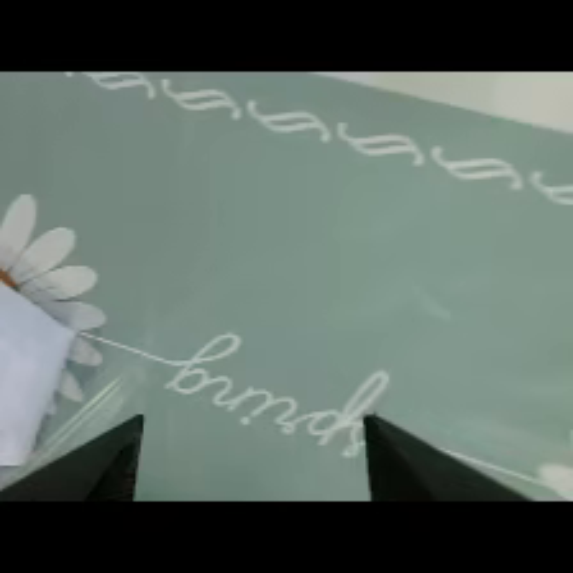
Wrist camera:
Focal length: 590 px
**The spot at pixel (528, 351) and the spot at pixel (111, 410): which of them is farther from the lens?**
the spot at pixel (111, 410)

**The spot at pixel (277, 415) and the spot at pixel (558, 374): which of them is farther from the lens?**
the spot at pixel (277, 415)

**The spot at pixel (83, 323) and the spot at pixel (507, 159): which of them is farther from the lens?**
the spot at pixel (83, 323)

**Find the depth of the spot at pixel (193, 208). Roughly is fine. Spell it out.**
twenty-five centimetres

